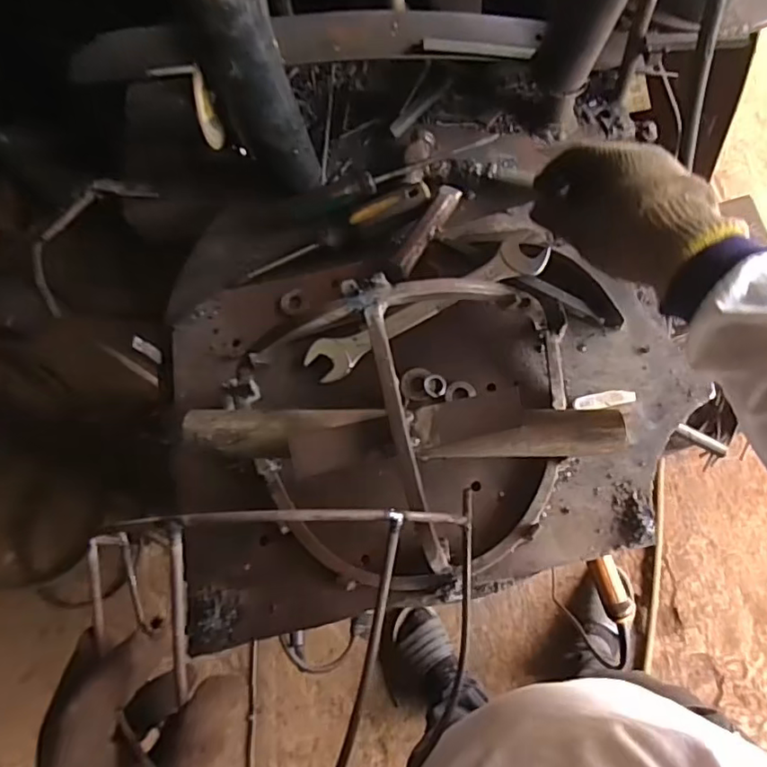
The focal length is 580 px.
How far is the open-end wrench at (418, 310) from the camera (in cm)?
48.4
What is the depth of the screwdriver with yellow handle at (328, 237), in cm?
52.8
